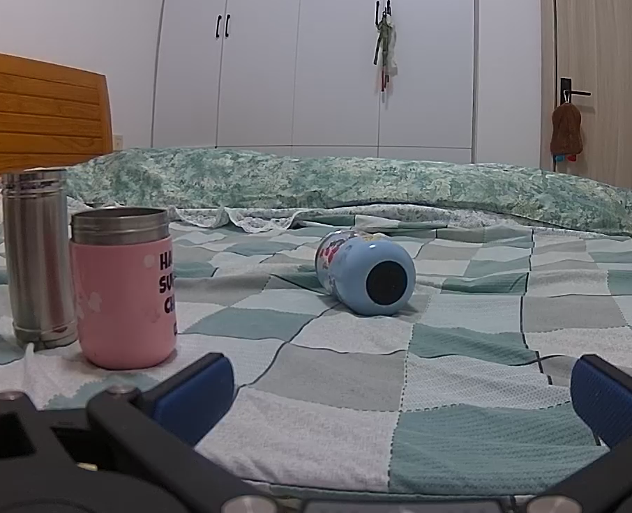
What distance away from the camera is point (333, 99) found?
2431mm

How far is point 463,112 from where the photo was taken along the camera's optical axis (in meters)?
2.233

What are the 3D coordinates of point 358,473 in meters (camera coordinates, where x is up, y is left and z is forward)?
(-0.093, -0.016, 0.208)

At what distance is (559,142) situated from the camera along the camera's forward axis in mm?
2068

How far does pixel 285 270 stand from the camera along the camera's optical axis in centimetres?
68.1

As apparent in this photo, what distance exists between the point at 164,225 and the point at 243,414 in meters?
0.162

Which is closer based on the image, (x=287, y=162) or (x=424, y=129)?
(x=287, y=162)

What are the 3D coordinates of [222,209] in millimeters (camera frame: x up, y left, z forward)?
(109, 222, 1215)

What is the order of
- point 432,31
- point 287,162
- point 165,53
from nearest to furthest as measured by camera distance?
1. point 287,162
2. point 432,31
3. point 165,53

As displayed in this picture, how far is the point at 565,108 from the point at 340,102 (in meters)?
1.059

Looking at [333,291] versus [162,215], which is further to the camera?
[333,291]

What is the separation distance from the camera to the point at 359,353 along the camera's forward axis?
398mm

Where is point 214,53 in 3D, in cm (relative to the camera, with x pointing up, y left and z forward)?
(108.3, 57.9, 262.7)

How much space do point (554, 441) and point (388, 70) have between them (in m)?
2.312

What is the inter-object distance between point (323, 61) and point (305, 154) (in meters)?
0.468

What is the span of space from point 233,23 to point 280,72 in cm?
42.6

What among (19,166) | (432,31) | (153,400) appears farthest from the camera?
(432,31)

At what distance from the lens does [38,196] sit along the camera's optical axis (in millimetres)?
388

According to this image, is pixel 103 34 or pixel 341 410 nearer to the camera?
pixel 341 410

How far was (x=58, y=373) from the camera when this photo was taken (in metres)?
0.335

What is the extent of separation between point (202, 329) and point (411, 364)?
20.4 cm

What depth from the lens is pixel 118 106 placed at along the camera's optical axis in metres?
2.530

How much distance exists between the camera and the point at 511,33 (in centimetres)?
210.2
